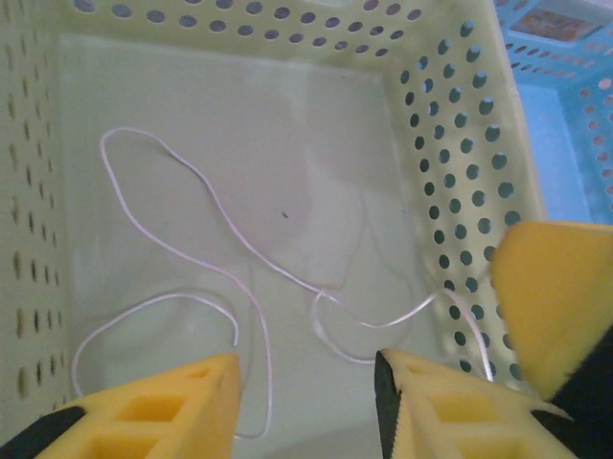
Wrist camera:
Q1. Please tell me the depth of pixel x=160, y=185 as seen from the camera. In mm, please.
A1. 181 mm or so.

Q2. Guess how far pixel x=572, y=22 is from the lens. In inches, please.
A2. Roughly 10.1 in from the viewpoint.

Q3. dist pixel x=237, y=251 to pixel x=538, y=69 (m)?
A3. About 0.292 m apart.

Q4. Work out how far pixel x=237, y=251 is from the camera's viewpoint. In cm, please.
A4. Its depth is about 19.1 cm.

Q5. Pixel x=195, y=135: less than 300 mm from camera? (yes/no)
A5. Yes

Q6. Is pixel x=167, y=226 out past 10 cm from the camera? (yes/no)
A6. Yes

